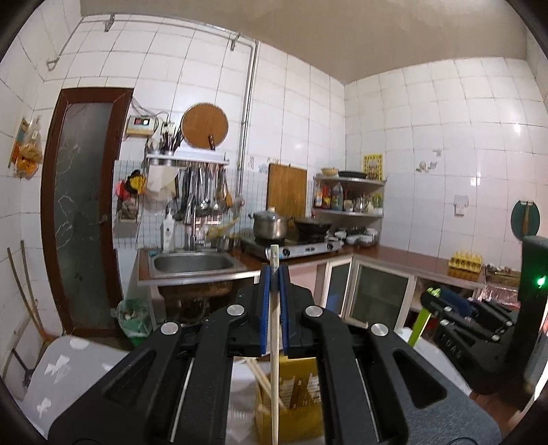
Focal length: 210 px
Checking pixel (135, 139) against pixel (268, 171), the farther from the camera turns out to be pixel (268, 171).
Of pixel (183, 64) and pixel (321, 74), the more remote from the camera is pixel (321, 74).
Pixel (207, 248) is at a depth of 1.47 metres.
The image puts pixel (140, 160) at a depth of 1.19 metres.
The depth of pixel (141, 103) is 1.12 metres.
